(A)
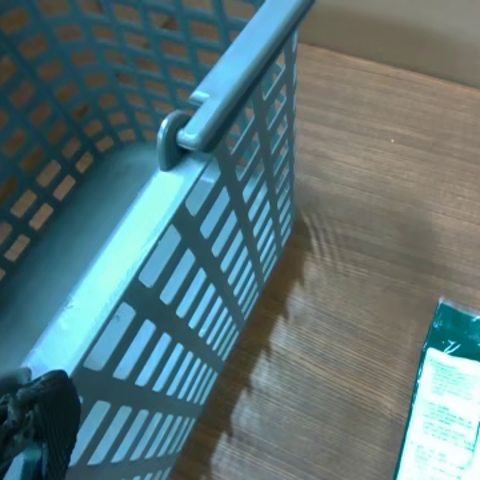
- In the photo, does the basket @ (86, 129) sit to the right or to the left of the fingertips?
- left
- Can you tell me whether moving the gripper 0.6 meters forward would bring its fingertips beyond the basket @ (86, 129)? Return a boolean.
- true
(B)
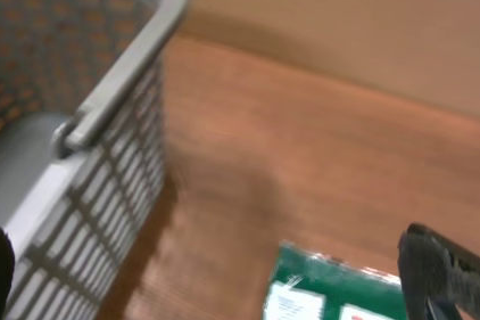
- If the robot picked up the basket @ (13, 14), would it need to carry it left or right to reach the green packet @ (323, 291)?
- right
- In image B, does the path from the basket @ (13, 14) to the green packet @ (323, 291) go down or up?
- down
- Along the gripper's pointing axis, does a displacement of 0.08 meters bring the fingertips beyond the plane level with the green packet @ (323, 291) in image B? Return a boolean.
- false
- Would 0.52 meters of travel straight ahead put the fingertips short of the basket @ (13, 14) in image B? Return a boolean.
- false
